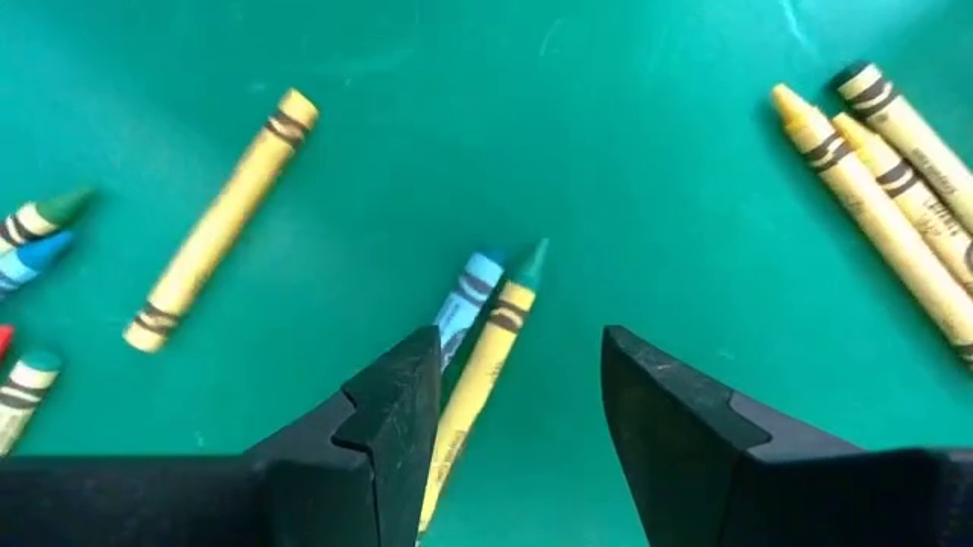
Tell me which way, left or right, the TCP should go for the single yellow crayon seen at x=221, y=221.
Options: right | left
left
Operator here: in the gripper camera, should I jog up or down to aim at the single yellow crayon seen at x=221, y=221?
Options: up | down
up
Measure how far the yellow-green crayon seen at x=484, y=365 is from the gripper's fingertips.
Options: 8.1 cm | 1.9 cm | 3.9 cm | 16.8 cm
1.9 cm
